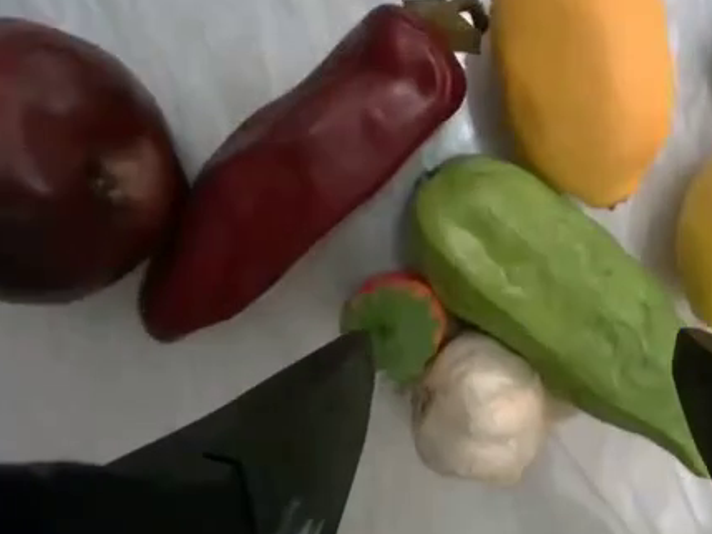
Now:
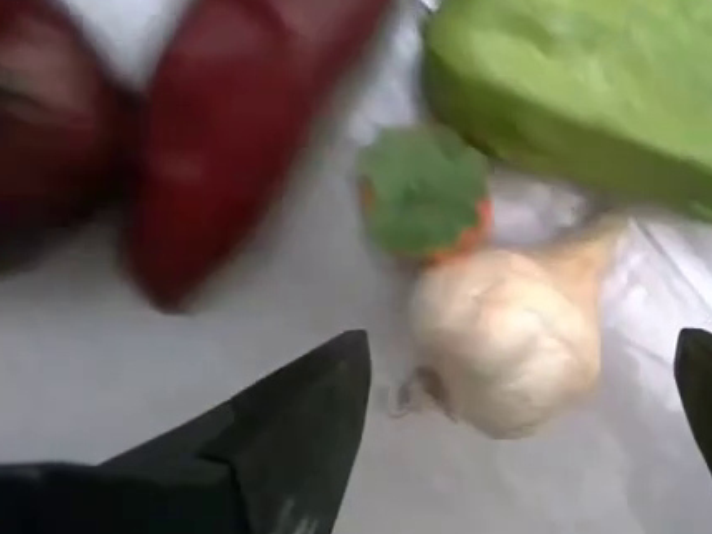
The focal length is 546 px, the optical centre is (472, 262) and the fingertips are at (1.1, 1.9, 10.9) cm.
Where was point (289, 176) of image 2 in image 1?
[288, 271]
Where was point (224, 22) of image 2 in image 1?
[269, 166]
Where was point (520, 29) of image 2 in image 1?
[478, 231]
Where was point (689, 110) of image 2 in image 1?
[570, 324]
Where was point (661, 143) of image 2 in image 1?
[541, 336]
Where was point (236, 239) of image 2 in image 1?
[232, 308]
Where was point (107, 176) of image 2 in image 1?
[154, 244]
